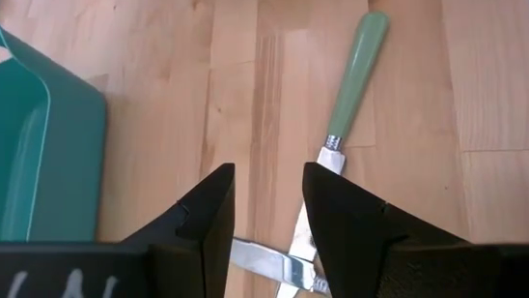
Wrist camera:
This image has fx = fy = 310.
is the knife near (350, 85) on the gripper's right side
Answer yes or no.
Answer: yes
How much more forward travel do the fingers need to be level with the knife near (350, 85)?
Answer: 12.9 cm
